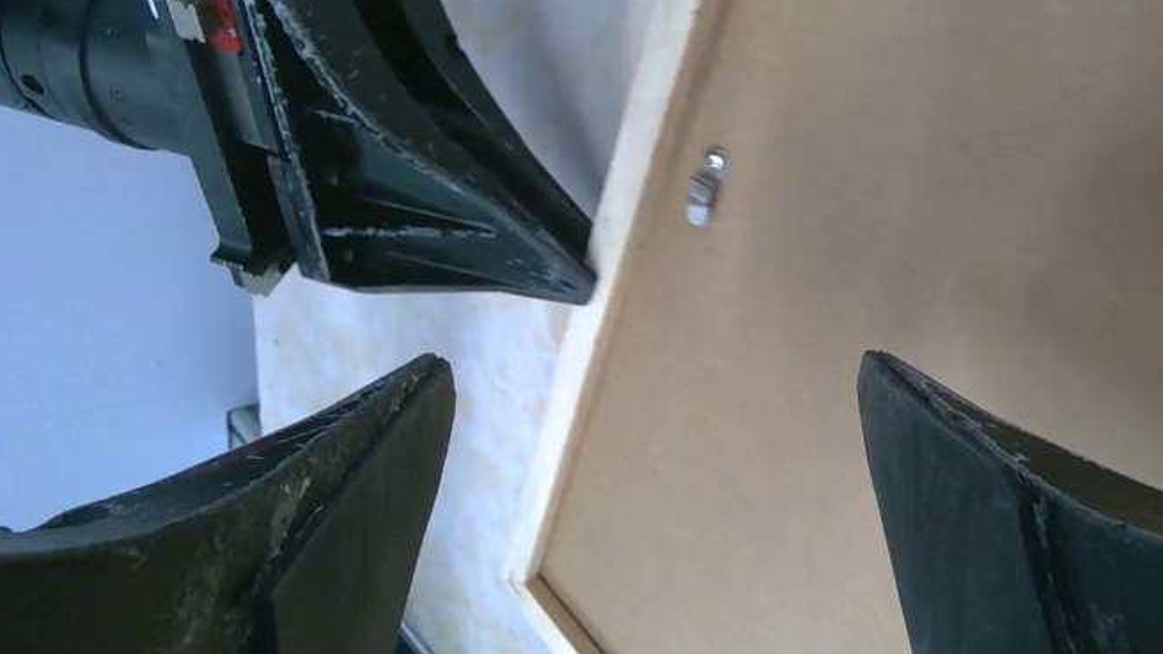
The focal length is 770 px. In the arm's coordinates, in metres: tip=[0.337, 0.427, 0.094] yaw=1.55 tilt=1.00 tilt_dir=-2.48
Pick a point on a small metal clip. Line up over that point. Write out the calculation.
Small metal clip: pixel (710, 176)
Spot straight below the gripper: (840, 314)
Offset right in the image ≈ -0.042 m
Offset up in the image ≈ 0.034 m
Image right, in the arm's axes = (cos(yaw), sin(yaw)) = (cos(1.55), sin(1.55)) = (0.021, 1.000)
Image up, in the arm's axes = (-sin(yaw), cos(yaw)) = (-1.000, 0.021)
Move = offset right × image right + offset up × image up = -0.042 × (0.021, 1.000) + 0.034 × (-1.000, 0.021) = (-0.035, -0.041) m
Goal = tip + move = (0.337, 0.427) + (-0.035, -0.041) = (0.302, 0.386) m
Distance to move = √((-0.035)² + (-0.041)²) = 0.054 m
Already lined up (within 0.02 m)? 0.054 ≥ 0.02, so no
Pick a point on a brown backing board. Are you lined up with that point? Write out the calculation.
Brown backing board: pixel (1059, 96)
Spot straight below the gripper: (840, 314)
Offset right in the image ≈ 0.049 m
Offset up in the image ≈ 0.054 m
Image right, in the arm's axes = (cos(yaw), sin(yaw)) = (cos(1.55), sin(1.55)) = (0.021, 1.000)
Image up, in the arm's axes = (-sin(yaw), cos(yaw)) = (-1.000, 0.021)
Move = offset right × image right + offset up × image up = 0.049 × (0.021, 1.000) + 0.054 × (-1.000, 0.021) = (-0.053, 0.050) m
Goal = tip + move = (0.337, 0.427) + (-0.053, 0.050) = (0.284, 0.477) m
Distance to move = √((-0.053)² + 0.050²) = 0.073 m
Lined up (within 0.02 m)? 0.073 ≥ 0.02, so no
